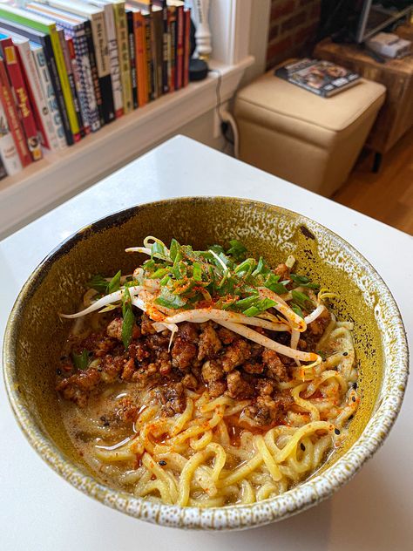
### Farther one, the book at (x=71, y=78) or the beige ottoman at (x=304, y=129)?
beige ottoman

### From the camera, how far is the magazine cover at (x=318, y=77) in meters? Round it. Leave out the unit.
2.2

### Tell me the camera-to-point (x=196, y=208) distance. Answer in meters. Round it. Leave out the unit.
1.3

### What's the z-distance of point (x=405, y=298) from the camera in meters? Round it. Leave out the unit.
1.3

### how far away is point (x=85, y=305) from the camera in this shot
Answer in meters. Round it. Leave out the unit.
1.3

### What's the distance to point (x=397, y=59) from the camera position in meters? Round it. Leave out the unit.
2.3

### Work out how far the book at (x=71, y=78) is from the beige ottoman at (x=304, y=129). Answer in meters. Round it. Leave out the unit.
0.7

